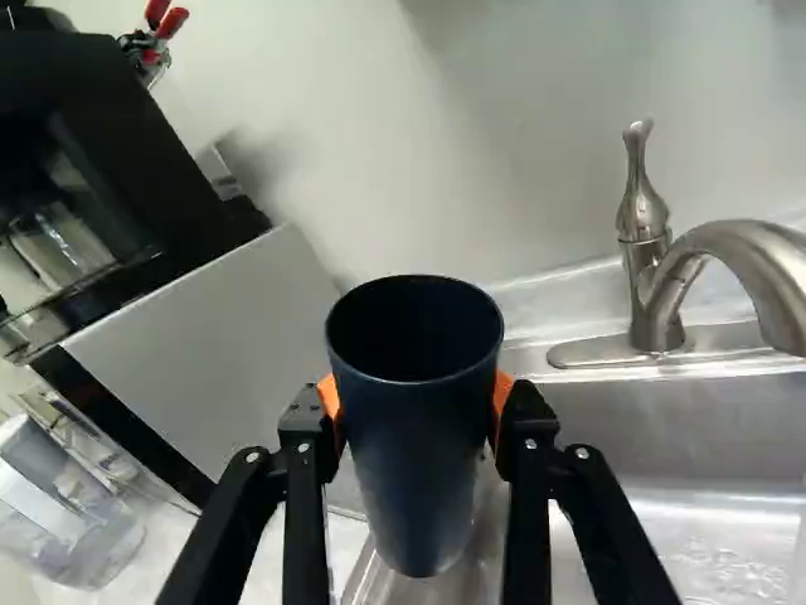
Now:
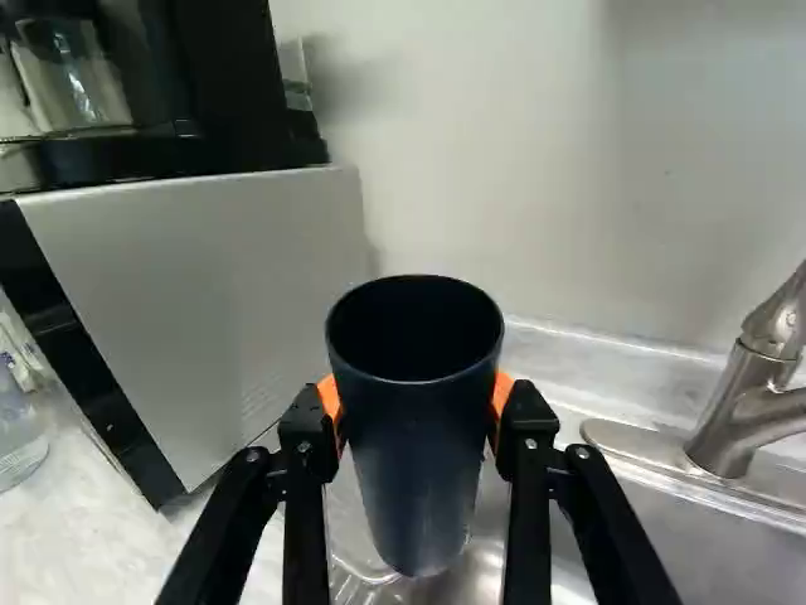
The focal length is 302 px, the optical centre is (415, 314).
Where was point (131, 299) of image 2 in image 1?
[159, 382]
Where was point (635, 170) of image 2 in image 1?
[499, 138]
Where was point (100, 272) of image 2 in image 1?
[131, 371]
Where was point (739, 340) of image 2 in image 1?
[619, 239]
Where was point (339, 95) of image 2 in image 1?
[262, 170]
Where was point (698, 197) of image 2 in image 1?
[555, 138]
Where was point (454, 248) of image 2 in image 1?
[399, 252]
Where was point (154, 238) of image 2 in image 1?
[159, 335]
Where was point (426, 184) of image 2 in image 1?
[355, 211]
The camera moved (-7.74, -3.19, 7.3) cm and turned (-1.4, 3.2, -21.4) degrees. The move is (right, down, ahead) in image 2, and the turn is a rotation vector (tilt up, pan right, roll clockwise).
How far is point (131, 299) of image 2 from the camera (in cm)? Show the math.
Match in image 1: (159, 382)
Lens distortion: small
With the camera's turn undone = (159, 382) rotated by (1.4, -3.2, 21.4) degrees = (123, 272)
Disparity in y = 272 − 299 = -27 px
Pixels from centre = 272 − 314 = -42 px
Depth = (focal length × move down − pixels from centre × move ahead) / disparity = (302 × (-3.19) − (-42) × 7.3) / (-27) = (-963.38 − (-306.6)) / (-27) = -656.78 / (-27) = 24.3 cm
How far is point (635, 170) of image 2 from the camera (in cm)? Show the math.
Match in image 1: (499, 138)
Lens distortion: small
With the camera's turn undone = (499, 138) rotated by (1.4, -3.2, 21.4) degrees = (541, 171)
Disparity in x = 541 − 635 = -94 px
Pixels from centre = 541 − 415 = 126 px
Depth = (focal length × move right − pixels from centre × move ahead) / disparity = (302 × (-7.74) − 126 × 7.3) / (-94) = (-2337.48 − 919.8) / (-94) = -3257.28 / (-94) = 34.7 cm
